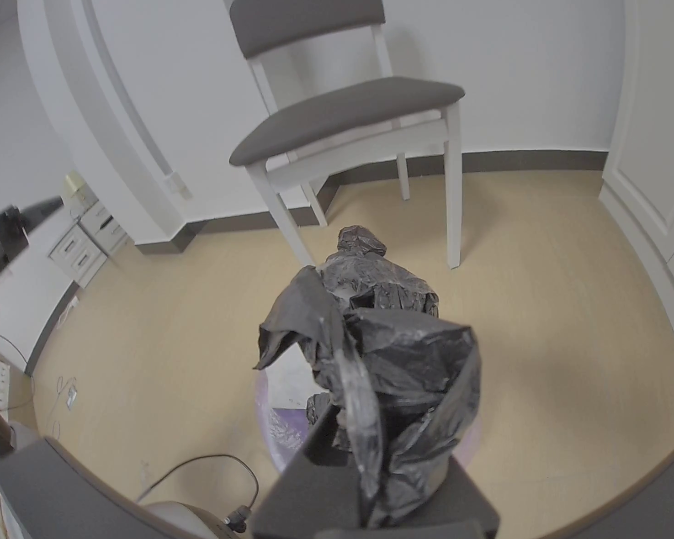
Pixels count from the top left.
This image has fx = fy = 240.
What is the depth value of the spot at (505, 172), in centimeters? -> 75.4 centimeters.
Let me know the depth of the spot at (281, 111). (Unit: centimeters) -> 51.3 centimeters.
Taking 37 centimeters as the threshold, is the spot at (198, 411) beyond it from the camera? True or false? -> True.
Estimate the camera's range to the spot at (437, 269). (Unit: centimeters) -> 59.3 centimeters.
